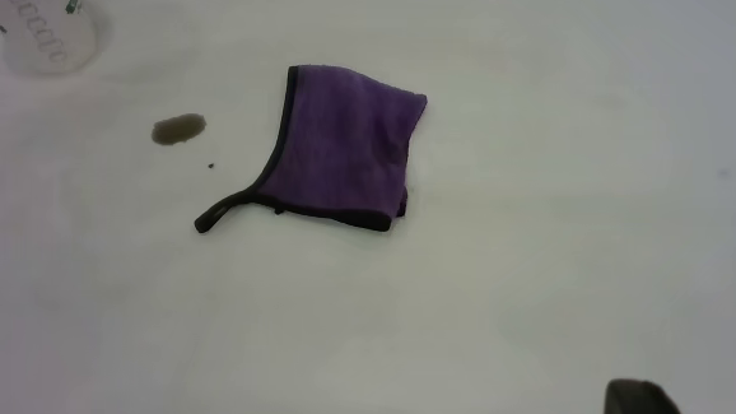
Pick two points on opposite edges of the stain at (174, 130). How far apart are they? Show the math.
Physical span ≈ 4.2 cm
Edge pixels: (151, 137), (205, 122)
Span in pixels = √((205 − 151)² + (137 − 122)²) = 56 px
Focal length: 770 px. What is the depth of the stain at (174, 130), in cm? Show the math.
Distance = focal length × physical span ÷ span in pixels = 770 × 4.2 ÷ 56 = 57.8 cm
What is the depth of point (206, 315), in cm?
51.4
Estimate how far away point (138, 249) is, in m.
0.54
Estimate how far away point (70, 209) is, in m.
0.56
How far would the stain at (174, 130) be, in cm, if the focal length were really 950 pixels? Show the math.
Distance = focal length × physical span ÷ span in pixels = 950 × 4.2 ÷ 56 = 71.2 cm
